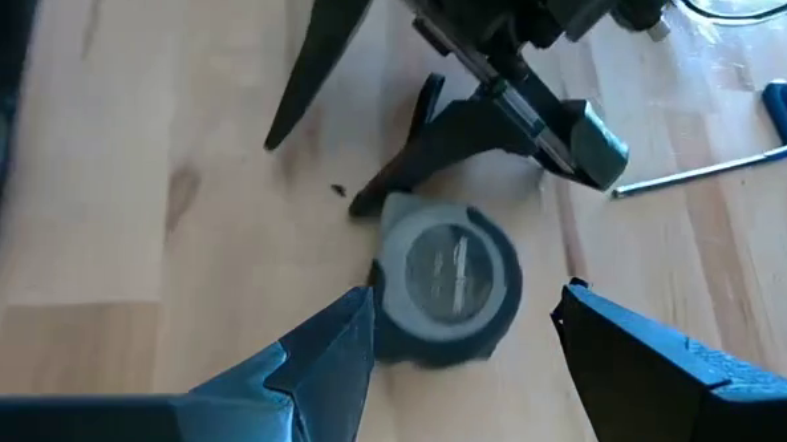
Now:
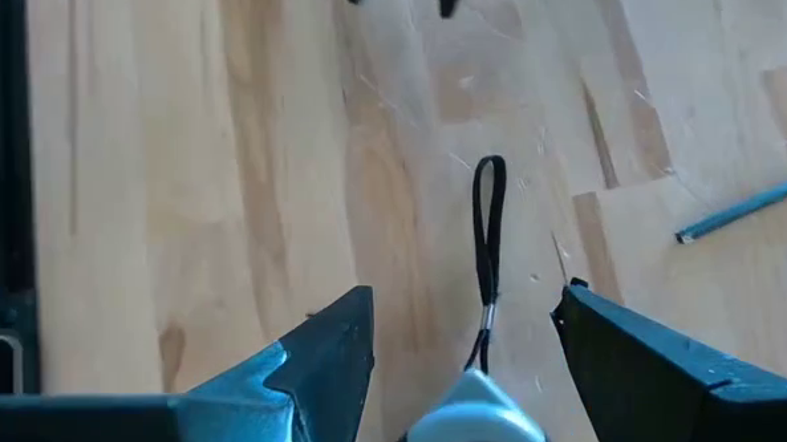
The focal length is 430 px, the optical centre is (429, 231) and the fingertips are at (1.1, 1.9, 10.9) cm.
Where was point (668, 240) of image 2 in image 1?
[608, 194]
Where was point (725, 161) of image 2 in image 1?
[642, 156]
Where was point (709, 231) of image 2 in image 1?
[635, 191]
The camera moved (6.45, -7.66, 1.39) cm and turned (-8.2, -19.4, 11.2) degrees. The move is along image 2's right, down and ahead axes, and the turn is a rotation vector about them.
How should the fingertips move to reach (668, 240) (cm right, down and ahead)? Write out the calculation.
Match in image 1: (608, 194)
Lens distortion: small
With the camera's turn undone = (608, 194) rotated by (8.2, 19.4, -11.2) degrees = (804, 53)
Shift in y = 53 - 240 = -187 px
Pixels from centre = 53 - 231 = -178 px
Depth = (focal length × move down - pixels from centre × move ahead) / shift = (430 × (-7.66) - (-178) × 1.39) / (-187) = (-3293.8 - (-247.42)) / (-187) = -3046.38 / (-187) = 16.3 cm
Right of the camera = (x - centre x) × depth / focal length = (668 - 429) × 16.3 / 430 = 9.1 cm
Down from the camera = (y - centre y) × depth / focal length = (240 - 231) × 16.3 / 430 = 0.3 cm
Offset = (right, down, depth) - fingertips = (9.1, 0.3, 16.3) - (1.1, 1.9, 10.9) = (8.0, -1.6, 5.4) cm
Would closing now pinch that exact spot? no
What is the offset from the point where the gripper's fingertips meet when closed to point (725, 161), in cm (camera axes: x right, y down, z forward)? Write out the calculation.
Match in image 1: (642, 156)
Lens distortion: small
With the camera's turn undone = (642, 156) rotated by (8.2, 19.4, -11.2) degrees = (854, -13)
Shift in y = -13 - 161 = -174 px
Pixels from centre = -13 - 231 = -244 px
Depth = (focal length × move down - pixels from centre × move ahead) / shift = (430 × (-7.66) - (-244) × 1.39) / (-174) = (-3293.8 - (-339.16)) / (-174) = -2954.64 / (-174) = 17.0 cm
Right of the camera = (x - centre x) × depth / focal length = (725 - 429) × 17.0 / 430 = 11.7 cm
Down from the camera = (y - centre y) × depth / focal length = (161 - 231) × 17.0 / 430 = -2.8 cm
Offset = (right, down, depth) - fingertips = (11.7, -2.8, 17.0) - (1.1, 1.9, 10.9) = (10.6, -4.7, 6.1) cm
Would closing now pinch that exact spot? no
